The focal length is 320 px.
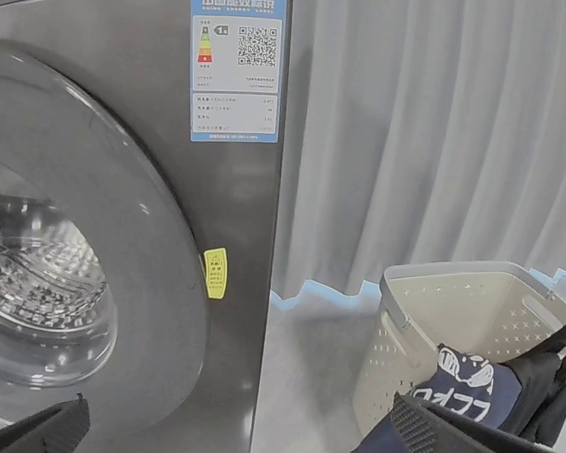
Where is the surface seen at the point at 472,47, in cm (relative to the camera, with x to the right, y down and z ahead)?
(53.2, -48.8, 77.5)

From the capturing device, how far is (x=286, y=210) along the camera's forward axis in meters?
0.900

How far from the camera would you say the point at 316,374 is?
2.543ft

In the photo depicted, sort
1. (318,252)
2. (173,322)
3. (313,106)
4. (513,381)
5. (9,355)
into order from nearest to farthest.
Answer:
(173,322), (9,355), (513,381), (313,106), (318,252)

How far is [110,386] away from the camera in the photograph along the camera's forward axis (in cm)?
30.5

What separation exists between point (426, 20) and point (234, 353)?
93.7 cm

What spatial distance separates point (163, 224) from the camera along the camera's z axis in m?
0.221

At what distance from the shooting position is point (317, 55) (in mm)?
713

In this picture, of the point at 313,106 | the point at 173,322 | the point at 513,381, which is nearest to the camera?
the point at 173,322

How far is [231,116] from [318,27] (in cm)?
59.6

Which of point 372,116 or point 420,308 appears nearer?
point 420,308

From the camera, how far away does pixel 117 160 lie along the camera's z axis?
198 mm

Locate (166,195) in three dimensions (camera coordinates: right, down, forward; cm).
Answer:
(-8.0, -2.2, 21.4)

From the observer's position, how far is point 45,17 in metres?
0.171

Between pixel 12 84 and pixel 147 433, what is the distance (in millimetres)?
470

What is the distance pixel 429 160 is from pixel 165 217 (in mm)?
880

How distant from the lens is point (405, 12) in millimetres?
700

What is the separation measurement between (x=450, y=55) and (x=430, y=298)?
640mm

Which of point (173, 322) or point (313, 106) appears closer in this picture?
point (173, 322)

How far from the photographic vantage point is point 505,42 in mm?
796

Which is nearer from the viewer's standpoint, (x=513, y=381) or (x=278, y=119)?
(x=278, y=119)

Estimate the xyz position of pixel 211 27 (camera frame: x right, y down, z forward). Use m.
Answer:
(-0.046, -0.141, 0.203)

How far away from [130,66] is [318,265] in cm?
93.2
